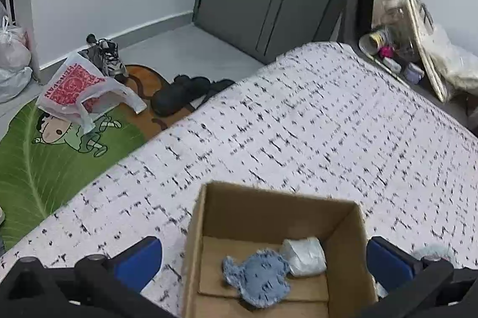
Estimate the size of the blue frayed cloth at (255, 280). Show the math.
True size ≈ 5.6 cm
Opposite edges: (230, 285), (286, 274)
Size in the image = √((286 - 230)² + (285 - 274)²) = 57 px
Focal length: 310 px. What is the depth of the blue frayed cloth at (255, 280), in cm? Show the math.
Depth = focal length × true size / size in the image = 310 × 5.6 / 57 = 30.5 cm
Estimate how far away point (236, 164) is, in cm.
40.8
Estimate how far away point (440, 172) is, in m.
0.51
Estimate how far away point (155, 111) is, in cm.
102.9
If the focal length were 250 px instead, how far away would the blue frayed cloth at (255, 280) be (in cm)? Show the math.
Depth = focal length × true size / size in the image = 250 × 5.6 / 57 = 24.6 cm
